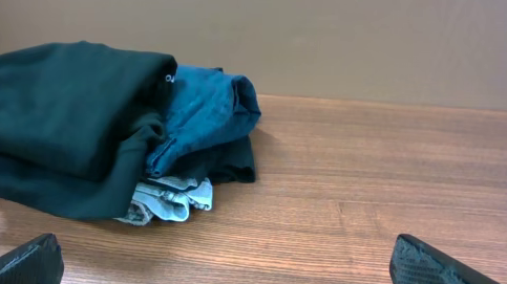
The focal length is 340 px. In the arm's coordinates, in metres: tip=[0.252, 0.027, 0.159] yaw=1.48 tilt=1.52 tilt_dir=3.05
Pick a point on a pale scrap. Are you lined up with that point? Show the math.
Pale scrap: pixel (170, 198)
Where the gripper would land if lowered vertically: below the image
Error right in the image ≈ -0.051 m
Error up in the image ≈ 0.188 m
Image right, in the arm's axes = (cos(yaw), sin(yaw)) = (cos(1.48), sin(1.48)) = (0.091, 0.996)
Image up, in the arm's axes = (-sin(yaw), cos(yaw)) = (-0.996, 0.091)
Move = error right × image right + error up × image up = -0.051 × (0.091, 0.996) + 0.188 × (-0.996, 0.091) = (-0.192, -0.034) m
Goal = tip + move = (0.252, 0.027) + (-0.192, -0.034) = (0.060, -0.007) m
Length of the move = √((-0.192)² + (-0.034)²) = 0.195 m
Lined up (within 0.02 m)? 0.195 ≥ 0.02, so no
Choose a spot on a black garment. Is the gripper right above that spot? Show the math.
Black garment: pixel (50, 99)
Where the gripper would land if lowered vertically: below the image
Error right in the image ≈ -0.165 m
Error up in the image ≈ 0.225 m
Image right, in the arm's axes = (cos(yaw), sin(yaw)) = (cos(1.48), sin(1.48)) = (0.091, 0.996)
Image up, in the arm's axes = (-sin(yaw), cos(yaw)) = (-0.996, 0.091)
Move = error right × image right + error up × image up = -0.165 × (0.091, 0.996) + 0.225 × (-0.996, 0.091) = (-0.239, -0.144) m
Goal = tip + move = (0.252, 0.027) + (-0.239, -0.144) = (0.013, -0.117) m
Length of the move = √((-0.239)² + (-0.144)²) = 0.279 m
Lined up (within 0.02 m)? 0.279 ≥ 0.02, so no
